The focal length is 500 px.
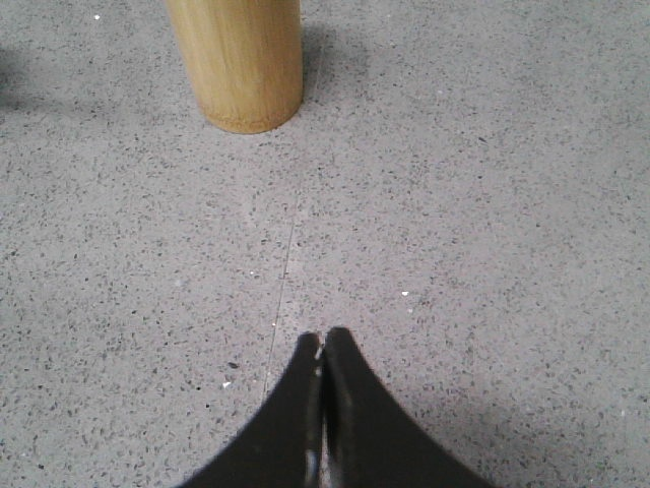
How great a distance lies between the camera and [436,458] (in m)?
0.07

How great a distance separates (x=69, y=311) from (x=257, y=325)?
0.11 m

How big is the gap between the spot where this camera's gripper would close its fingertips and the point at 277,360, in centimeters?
16.2

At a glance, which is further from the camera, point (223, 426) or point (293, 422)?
point (223, 426)

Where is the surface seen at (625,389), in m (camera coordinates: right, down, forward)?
(0.159, 0.082, 0.264)

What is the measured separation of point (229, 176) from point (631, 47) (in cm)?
33.5

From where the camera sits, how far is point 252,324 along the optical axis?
0.924 feet

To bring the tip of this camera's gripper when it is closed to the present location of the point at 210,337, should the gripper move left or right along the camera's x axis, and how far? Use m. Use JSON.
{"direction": "left", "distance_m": 0.064}

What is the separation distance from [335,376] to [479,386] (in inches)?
7.86

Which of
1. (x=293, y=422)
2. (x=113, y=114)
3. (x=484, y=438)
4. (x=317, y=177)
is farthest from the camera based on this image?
(x=113, y=114)

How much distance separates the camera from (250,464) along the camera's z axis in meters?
0.07

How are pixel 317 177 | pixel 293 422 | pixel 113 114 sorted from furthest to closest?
pixel 113 114
pixel 317 177
pixel 293 422

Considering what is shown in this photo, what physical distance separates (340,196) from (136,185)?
0.13 metres

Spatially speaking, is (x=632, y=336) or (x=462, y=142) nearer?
(x=632, y=336)

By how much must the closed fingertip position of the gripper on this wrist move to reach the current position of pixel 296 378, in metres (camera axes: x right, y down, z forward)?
(-0.008, -0.006, -0.026)

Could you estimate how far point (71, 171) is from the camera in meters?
0.34

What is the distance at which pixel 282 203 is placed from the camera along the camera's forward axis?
1.061 ft

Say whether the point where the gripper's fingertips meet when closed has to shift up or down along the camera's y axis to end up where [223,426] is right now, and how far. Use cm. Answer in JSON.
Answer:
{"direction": "down", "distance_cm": 6.6}

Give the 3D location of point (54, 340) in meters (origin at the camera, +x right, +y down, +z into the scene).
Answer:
(-0.147, 0.059, 0.277)

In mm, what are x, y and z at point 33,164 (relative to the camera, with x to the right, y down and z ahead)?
(-194, -46, 338)

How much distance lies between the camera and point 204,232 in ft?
1.02

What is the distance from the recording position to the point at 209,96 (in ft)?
1.07

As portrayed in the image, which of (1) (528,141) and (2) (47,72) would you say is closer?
(1) (528,141)

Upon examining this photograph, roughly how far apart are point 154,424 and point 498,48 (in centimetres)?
36.2

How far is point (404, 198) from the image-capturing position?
32.6 centimetres

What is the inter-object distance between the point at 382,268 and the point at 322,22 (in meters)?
0.23

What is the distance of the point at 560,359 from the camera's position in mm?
272
